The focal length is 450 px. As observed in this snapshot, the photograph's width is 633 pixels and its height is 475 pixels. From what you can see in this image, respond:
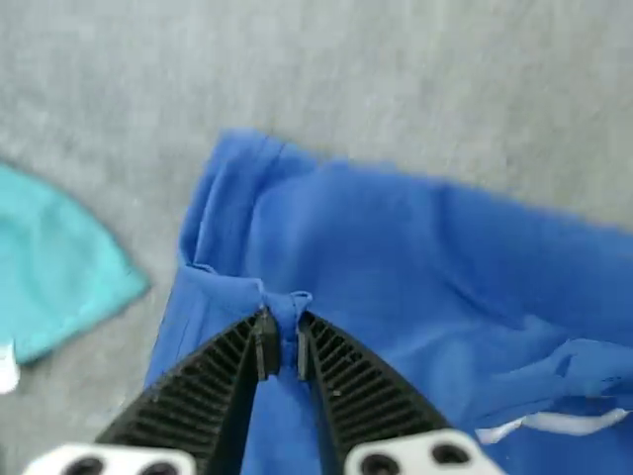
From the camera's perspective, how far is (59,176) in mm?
195

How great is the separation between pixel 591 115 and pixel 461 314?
0.114m

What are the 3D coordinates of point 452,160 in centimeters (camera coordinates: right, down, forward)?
(6.7, -3.3, 20.6)

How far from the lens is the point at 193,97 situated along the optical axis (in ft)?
0.653

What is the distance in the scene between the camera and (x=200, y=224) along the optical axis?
0.599 ft

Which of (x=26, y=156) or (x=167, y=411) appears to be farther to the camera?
(x=26, y=156)

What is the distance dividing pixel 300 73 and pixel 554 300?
0.479ft

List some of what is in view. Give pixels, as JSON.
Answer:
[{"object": "blue shirt", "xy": [426, 256]}]

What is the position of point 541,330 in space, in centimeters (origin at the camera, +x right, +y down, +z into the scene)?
(9.9, 4.1, 19.0)

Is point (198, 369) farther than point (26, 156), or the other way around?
point (26, 156)

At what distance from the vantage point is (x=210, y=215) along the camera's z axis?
180mm

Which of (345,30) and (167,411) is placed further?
(345,30)

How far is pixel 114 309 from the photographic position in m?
0.194

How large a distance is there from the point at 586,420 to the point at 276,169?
0.164 metres

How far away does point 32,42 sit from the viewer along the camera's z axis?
0.194m

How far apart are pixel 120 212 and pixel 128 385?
7.6 cm

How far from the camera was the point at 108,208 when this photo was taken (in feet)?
0.646

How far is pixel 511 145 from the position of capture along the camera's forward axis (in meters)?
0.208
